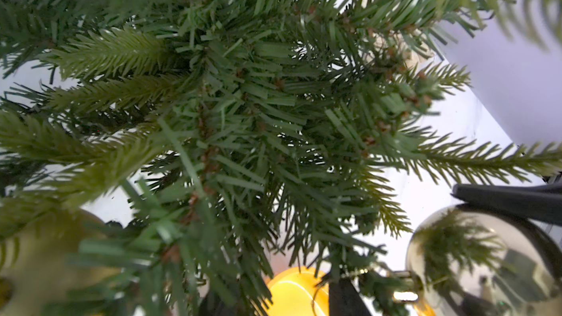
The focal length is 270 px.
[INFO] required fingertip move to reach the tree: Left by 1 in; up by 2 in; forward by 2 in.
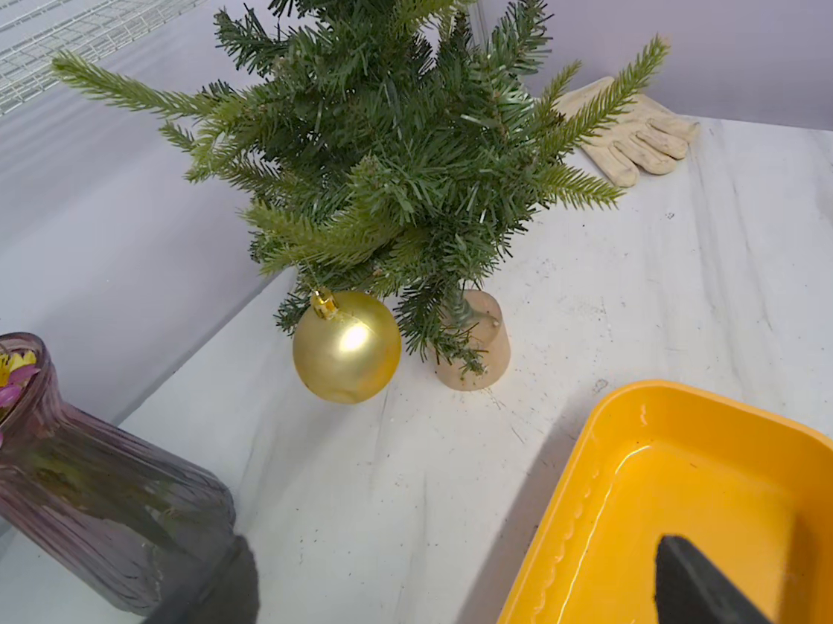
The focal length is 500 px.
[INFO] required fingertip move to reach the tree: Left by 2 in; up by 1 in; forward by 9 in.
